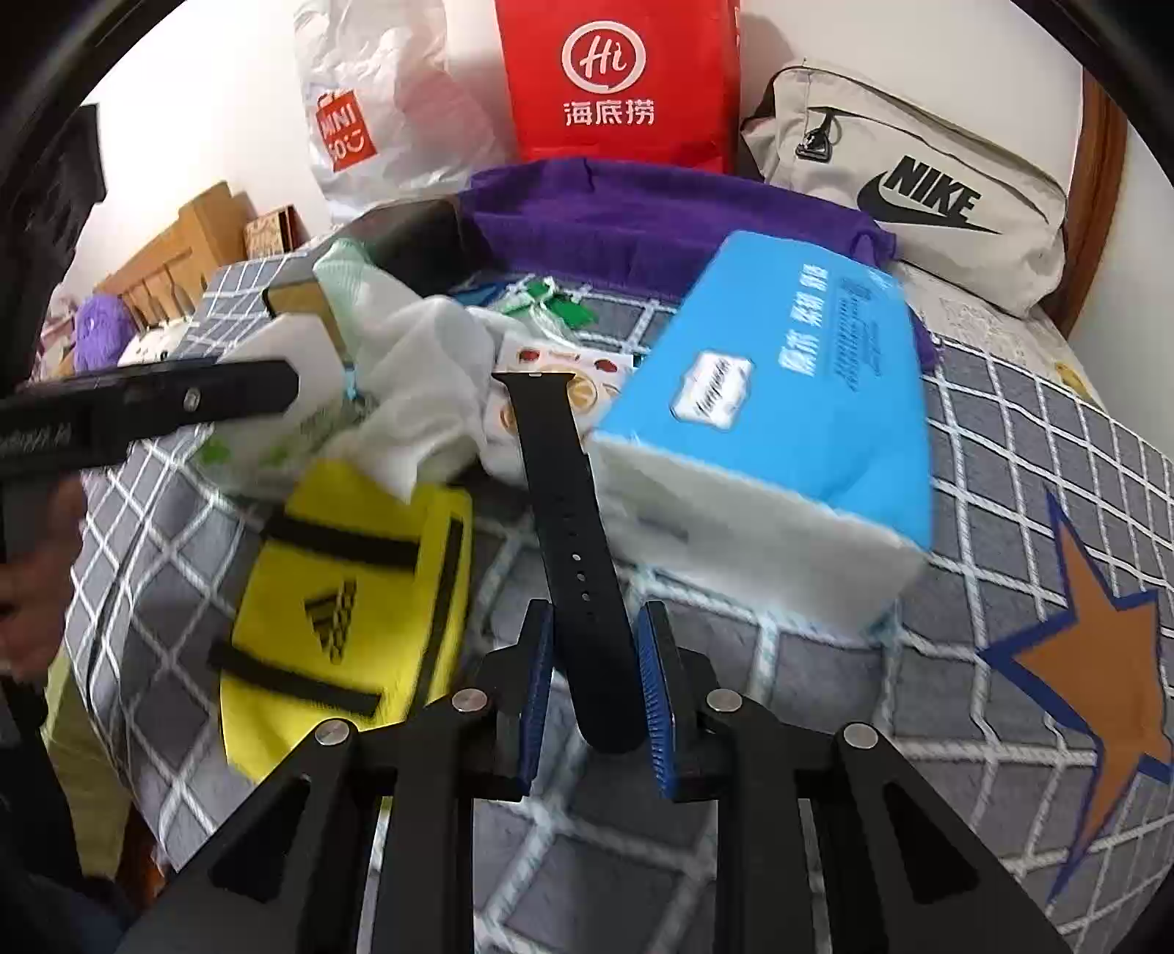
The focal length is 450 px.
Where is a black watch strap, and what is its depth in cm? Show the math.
Position in the image: (566, 529)
Edges: (545, 567), (611, 553)
Size in pixels = sqrt((611 - 545)^2 + (567 - 553)^2) = 67 px
Real size: about 1.9 cm
Distance from the camera = focal length * real size / size in pixels = 450 * 1.9 / 67 = 12.8 cm
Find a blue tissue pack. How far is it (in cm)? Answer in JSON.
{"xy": [778, 397], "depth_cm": 10.3}
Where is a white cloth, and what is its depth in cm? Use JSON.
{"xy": [419, 397], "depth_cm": 13.3}
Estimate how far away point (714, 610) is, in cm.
13.0
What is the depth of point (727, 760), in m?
0.065
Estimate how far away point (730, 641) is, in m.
0.124
